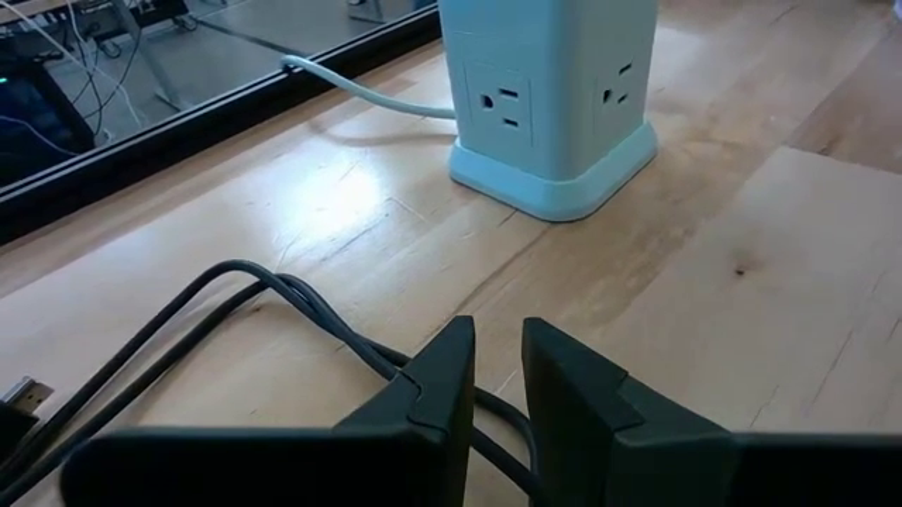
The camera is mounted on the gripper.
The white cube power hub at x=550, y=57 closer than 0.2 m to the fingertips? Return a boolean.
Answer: true
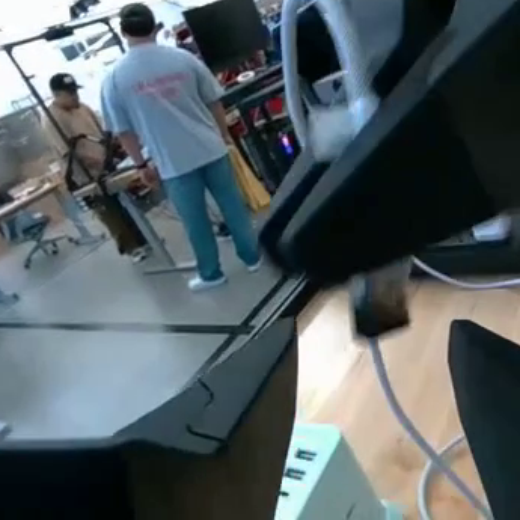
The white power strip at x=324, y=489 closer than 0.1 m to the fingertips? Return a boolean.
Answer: false
